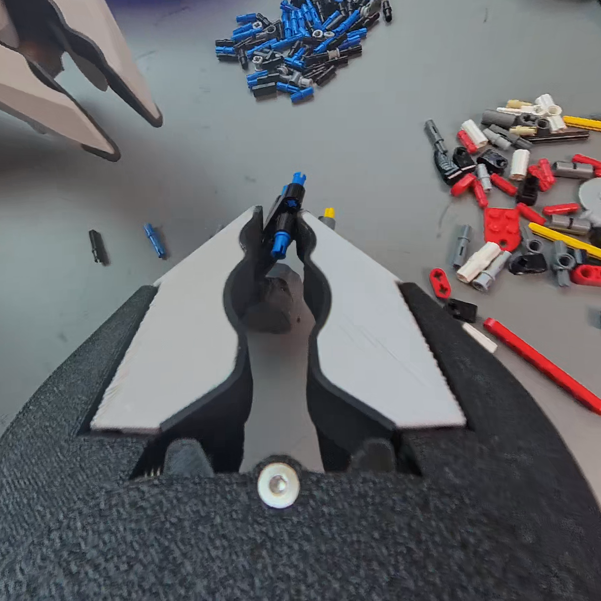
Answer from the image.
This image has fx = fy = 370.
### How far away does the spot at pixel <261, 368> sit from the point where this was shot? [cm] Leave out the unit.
19.5

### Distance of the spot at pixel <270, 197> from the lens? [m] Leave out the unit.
0.218

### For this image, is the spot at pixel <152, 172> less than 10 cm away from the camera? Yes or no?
no

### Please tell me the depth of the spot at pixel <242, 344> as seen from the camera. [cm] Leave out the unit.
8.0

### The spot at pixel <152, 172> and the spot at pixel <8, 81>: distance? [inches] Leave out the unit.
4.2

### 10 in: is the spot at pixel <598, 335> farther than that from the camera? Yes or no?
no

